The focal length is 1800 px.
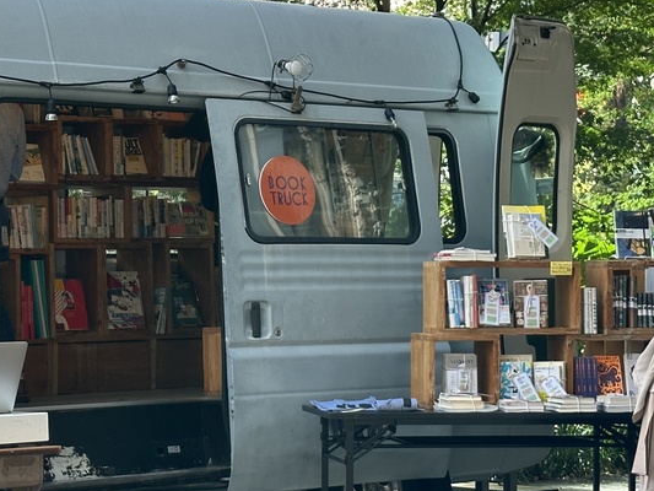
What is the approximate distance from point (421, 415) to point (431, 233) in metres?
1.60

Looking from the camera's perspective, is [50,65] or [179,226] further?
[179,226]

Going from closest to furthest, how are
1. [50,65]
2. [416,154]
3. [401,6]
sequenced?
[50,65]
[416,154]
[401,6]

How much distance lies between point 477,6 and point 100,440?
6729 millimetres

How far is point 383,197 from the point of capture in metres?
10.4

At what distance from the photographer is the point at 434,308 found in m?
9.56

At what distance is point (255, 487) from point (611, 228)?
8658 millimetres

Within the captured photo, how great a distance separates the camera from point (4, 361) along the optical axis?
7.06 m

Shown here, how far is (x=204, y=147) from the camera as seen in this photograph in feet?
33.6

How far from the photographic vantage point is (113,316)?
36.9 feet

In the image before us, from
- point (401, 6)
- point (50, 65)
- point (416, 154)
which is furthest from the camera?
point (401, 6)

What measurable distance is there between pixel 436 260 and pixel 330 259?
0.64 metres

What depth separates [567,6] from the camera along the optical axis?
1468cm

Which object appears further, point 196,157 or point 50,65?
point 196,157

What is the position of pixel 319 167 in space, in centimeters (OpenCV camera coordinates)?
(-4, -43, 1003)

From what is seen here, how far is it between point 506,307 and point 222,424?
1642 millimetres

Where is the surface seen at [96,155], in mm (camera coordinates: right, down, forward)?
(-1402, -549, 10922)

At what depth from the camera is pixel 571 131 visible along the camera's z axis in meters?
10.9

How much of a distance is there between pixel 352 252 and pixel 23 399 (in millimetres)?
2008

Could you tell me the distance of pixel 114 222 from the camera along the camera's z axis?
10987 mm

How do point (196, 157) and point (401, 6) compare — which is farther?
point (401, 6)

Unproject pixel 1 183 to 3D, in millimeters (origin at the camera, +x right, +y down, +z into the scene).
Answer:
(-1646, -315, 9072)

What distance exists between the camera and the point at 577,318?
975 centimetres
